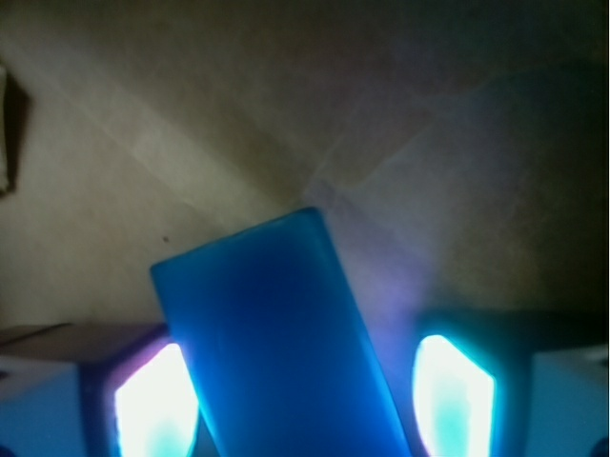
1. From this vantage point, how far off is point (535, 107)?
4.6 cm
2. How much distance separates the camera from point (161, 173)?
5.3 cm
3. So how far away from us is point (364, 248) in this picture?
5.0 cm
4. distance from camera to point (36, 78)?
5.4 cm
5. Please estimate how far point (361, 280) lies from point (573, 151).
3.9 cm
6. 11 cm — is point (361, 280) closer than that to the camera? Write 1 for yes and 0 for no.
1
